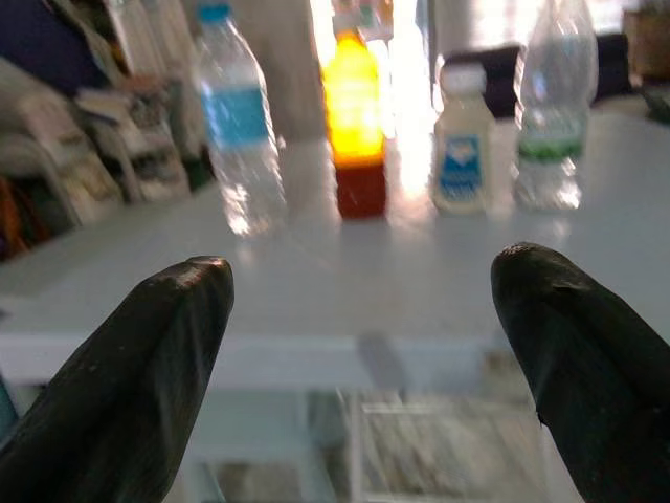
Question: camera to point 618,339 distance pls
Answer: 6.4cm

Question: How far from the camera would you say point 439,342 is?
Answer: 25.3cm

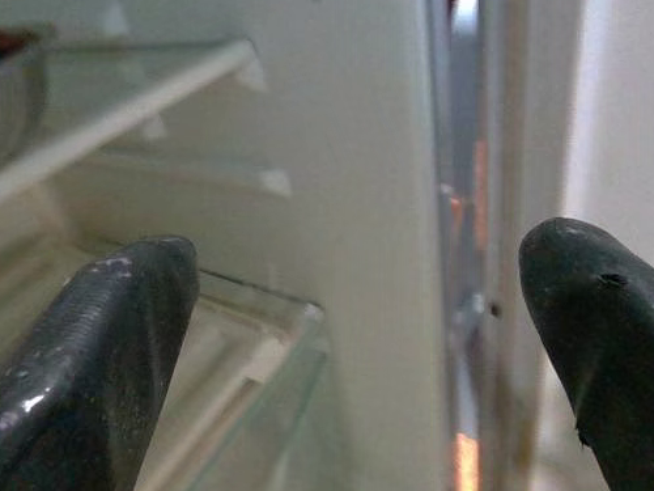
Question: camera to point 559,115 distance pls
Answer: 22.8cm

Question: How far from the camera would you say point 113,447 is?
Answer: 6.8cm

